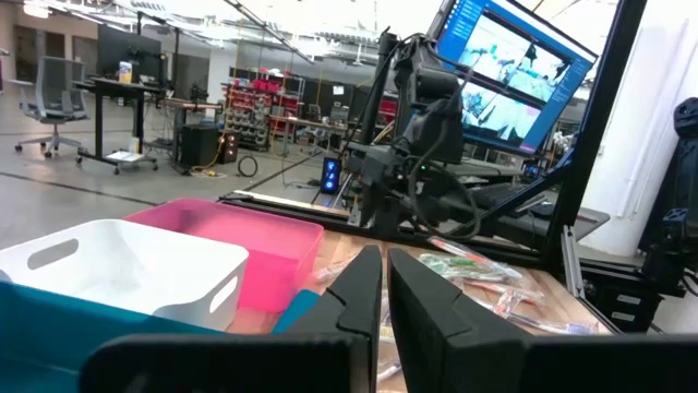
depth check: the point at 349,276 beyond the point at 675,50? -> no
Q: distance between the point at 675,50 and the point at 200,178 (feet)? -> Best guess: 12.5 feet.
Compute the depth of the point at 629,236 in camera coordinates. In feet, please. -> 9.3 feet or so.
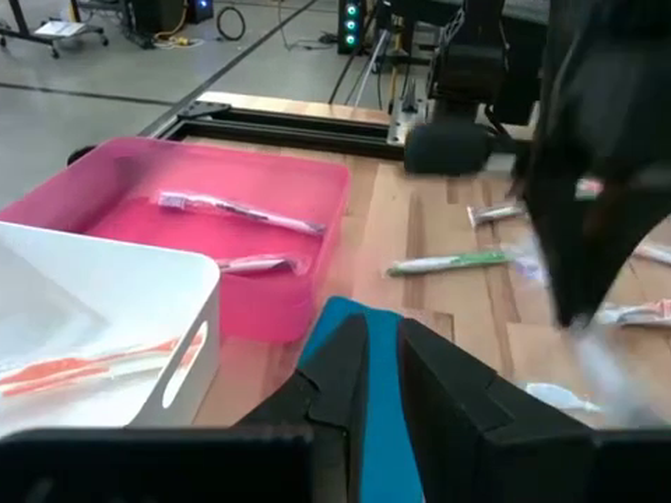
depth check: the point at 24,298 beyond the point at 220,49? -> no
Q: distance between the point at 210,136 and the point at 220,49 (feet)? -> Best guess: 12.3 feet.
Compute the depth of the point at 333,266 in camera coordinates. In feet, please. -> 1.4 feet or so.
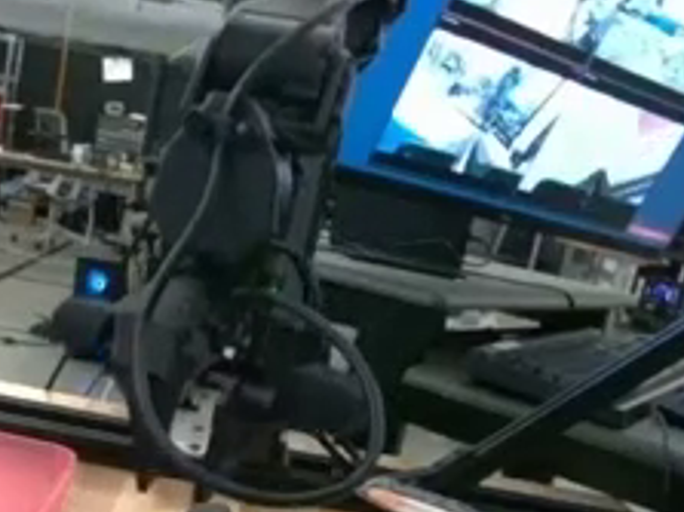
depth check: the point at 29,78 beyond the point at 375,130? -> yes
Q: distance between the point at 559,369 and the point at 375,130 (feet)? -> Best guess: 0.8 feet.
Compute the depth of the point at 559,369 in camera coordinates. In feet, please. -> 2.6 feet or so.
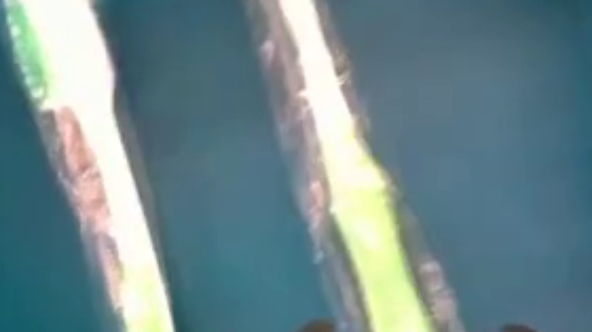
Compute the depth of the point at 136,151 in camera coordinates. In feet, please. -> 0.5 feet or so.
